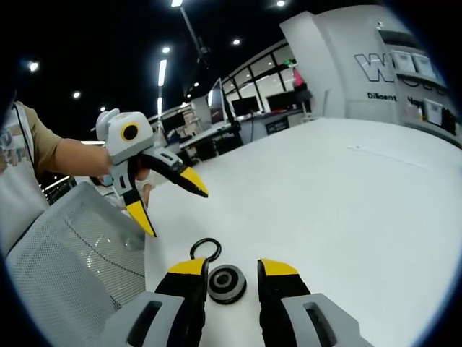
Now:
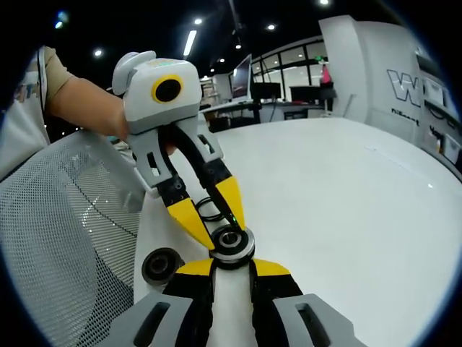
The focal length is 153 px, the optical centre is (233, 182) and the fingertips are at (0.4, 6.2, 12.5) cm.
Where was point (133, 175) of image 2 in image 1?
[129, 219]
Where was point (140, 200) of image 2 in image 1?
[139, 245]
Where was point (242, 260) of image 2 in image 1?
[235, 298]
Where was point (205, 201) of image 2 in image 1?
[201, 242]
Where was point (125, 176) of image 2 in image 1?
[122, 222]
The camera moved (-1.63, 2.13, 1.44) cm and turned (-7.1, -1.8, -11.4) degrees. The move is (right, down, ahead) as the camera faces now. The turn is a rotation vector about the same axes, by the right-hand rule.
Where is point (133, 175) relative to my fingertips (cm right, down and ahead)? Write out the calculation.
Same point in image 1: (129, 219)
Lens distortion: too large to triangulate
Estimated depth ≈ 27.0 cm
Right of the camera ≈ -20.5 cm
Down from the camera ≈ -1.6 cm
Offset = (right, down, depth) - fingertips = (-20.5, -1.6, 27.0) - (0.4, 6.2, 12.5) = (-20.9, -7.8, 14.5) cm
Would the fingertips close on that exact spot? no
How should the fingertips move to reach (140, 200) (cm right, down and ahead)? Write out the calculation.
Same point in image 1: (139, 245)
Lens distortion: too large to triangulate
Estimated depth ≈ 25.9 cm
Right of the camera ≈ -18.1 cm
Down from the camera ≈ 3.4 cm
Offset = (right, down, depth) - fingertips = (-18.1, 3.4, 25.9) - (0.4, 6.2, 12.5) = (-18.5, -2.8, 13.4) cm
Would the fingertips close on that exact spot? no
